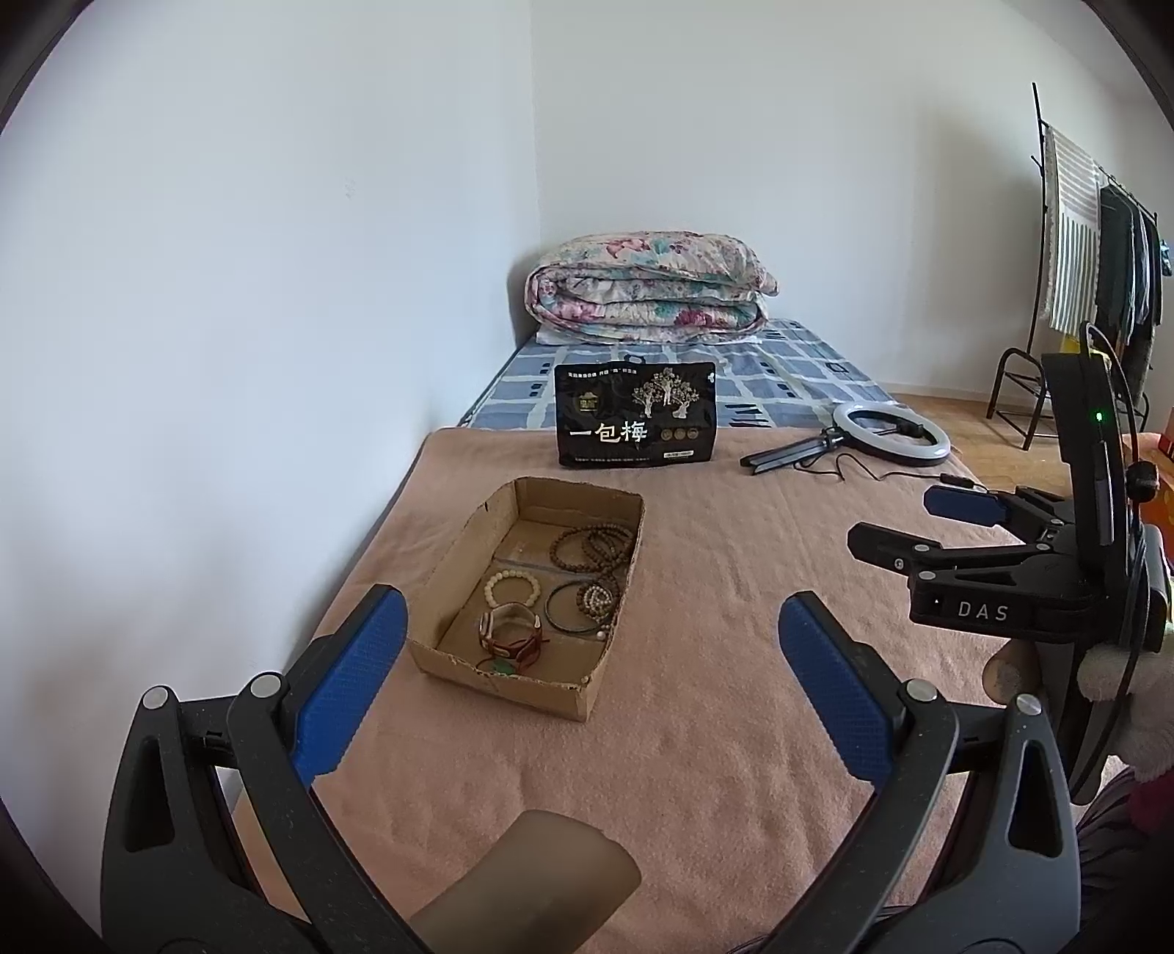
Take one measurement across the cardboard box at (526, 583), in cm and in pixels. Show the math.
Actual size ≈ 18.2 cm
Opposite edges: (443, 558), (622, 612)
Size in the image = √((622 − 443)² + (612 − 558)²) = 187 px
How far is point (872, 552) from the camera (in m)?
0.177
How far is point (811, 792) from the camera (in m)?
0.243
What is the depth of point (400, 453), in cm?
64.5
